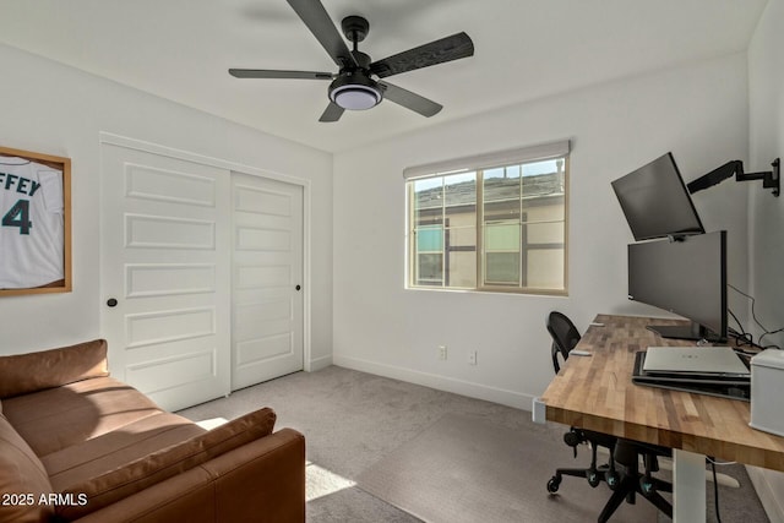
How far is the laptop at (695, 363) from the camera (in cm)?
121.8
